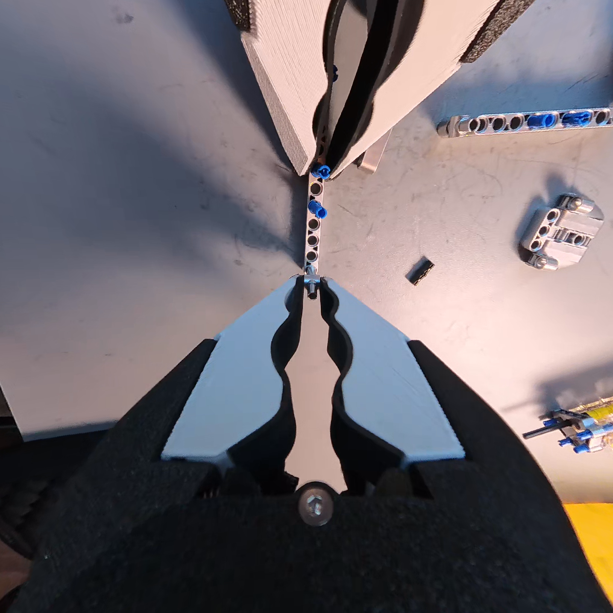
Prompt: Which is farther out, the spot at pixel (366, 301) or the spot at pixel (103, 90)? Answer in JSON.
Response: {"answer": "spot at pixel (366, 301)"}

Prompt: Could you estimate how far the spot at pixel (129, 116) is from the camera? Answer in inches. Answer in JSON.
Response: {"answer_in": 5.1}

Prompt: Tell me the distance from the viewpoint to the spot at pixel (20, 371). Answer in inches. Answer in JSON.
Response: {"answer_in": 7.0}

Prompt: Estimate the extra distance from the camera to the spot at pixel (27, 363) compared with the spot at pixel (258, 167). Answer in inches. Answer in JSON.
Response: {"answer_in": 1.3}

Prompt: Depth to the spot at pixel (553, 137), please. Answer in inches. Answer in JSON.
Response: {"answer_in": 5.8}

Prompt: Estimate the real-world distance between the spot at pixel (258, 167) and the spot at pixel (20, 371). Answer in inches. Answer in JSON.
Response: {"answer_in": 7.0}

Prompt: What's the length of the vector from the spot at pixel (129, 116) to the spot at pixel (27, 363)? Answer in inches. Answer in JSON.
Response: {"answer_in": 5.8}

